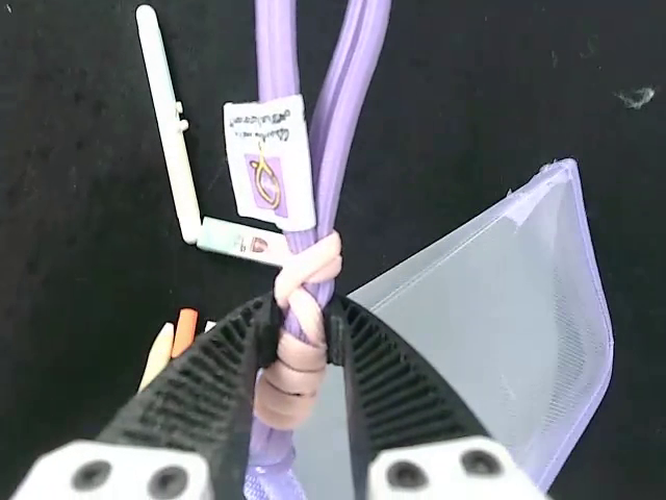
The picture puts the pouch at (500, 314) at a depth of 26 cm.
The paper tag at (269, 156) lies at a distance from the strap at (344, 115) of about 2 cm.
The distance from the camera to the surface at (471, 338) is 25 cm.
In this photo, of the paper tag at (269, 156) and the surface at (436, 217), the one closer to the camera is the paper tag at (269, 156).
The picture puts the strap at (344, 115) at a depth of 11 cm.
